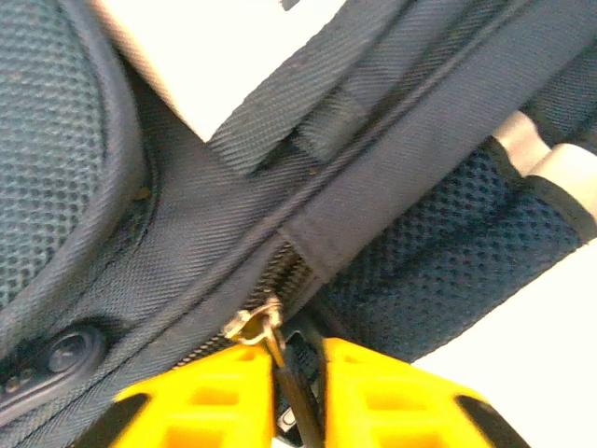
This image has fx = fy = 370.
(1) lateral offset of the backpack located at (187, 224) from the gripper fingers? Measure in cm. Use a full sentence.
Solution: The left/right displacement of the backpack located at (187, 224) relative to the tool tip is 3 cm to the left.
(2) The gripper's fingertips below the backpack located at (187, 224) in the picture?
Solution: Yes.
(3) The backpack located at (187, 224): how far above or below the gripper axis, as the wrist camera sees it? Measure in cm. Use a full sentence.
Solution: In the tool frame, the backpack located at (187, 224)'s up/down displacement from the approach line is 3 cm up.
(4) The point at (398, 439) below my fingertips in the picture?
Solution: Yes.
